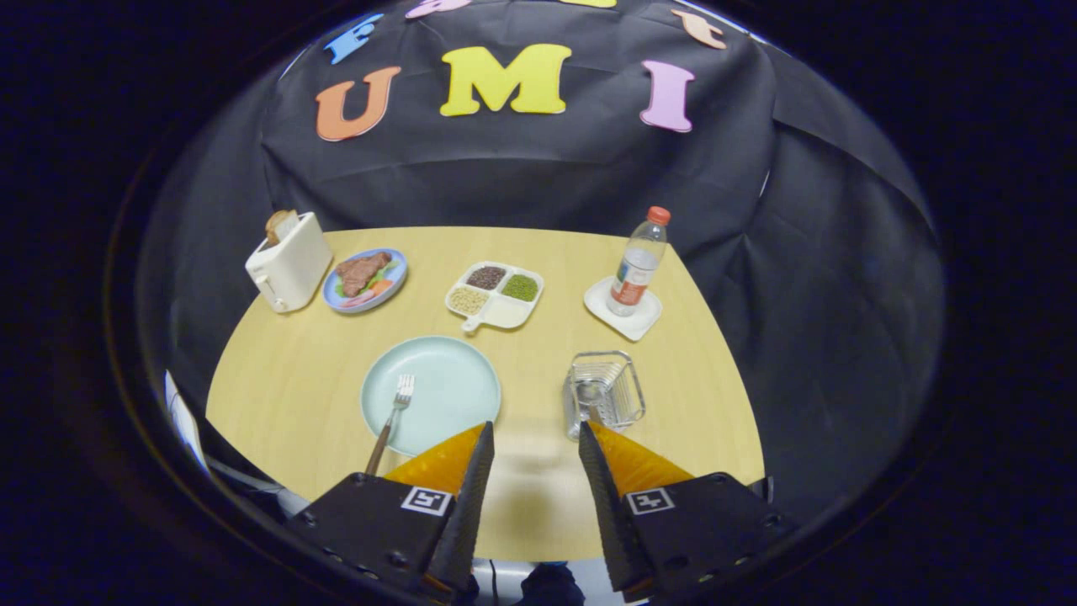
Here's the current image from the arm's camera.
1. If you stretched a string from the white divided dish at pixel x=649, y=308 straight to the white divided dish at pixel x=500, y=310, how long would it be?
11.3 inches.
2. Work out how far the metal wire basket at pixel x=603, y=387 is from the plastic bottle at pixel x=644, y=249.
9.5 inches.
